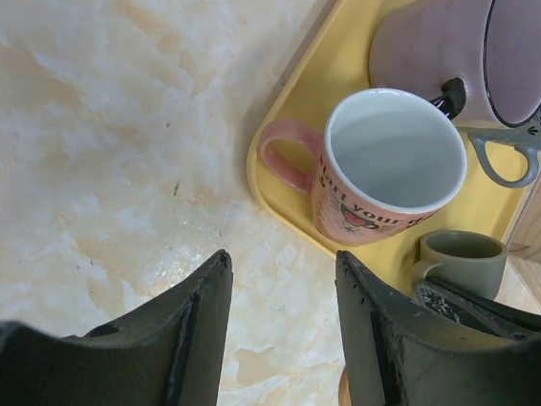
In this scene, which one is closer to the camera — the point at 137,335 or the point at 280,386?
the point at 137,335

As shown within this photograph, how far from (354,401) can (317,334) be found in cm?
17.7

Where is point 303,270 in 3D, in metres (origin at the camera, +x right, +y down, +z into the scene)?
(0.023, 0.048, 0.263)

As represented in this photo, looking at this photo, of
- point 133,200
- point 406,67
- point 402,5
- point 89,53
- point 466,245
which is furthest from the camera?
point 466,245

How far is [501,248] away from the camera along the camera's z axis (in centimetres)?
29.0

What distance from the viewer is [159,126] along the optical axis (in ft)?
0.640

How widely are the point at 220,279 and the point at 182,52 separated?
0.427 ft

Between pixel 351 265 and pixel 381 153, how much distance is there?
11.8cm

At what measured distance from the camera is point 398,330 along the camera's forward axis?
7.1 cm

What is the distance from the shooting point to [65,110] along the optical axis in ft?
0.563

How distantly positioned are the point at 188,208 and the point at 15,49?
0.104m

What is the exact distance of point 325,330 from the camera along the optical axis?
28.4cm

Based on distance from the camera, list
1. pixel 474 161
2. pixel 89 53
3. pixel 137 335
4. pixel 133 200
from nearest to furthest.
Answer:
pixel 137 335 < pixel 89 53 < pixel 133 200 < pixel 474 161

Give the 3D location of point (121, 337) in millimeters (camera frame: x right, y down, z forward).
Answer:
(-27, 25, 68)

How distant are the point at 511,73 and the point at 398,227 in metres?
0.154

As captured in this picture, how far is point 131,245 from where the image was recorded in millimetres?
197

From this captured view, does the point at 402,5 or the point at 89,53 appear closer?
the point at 89,53

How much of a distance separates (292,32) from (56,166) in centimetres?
15.2

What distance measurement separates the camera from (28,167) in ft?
0.550

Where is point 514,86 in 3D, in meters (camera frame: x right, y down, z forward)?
(0.160, -0.076, 0.239)

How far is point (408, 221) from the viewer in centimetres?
16.8

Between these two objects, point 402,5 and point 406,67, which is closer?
point 406,67

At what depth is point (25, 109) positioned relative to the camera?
0.164 meters
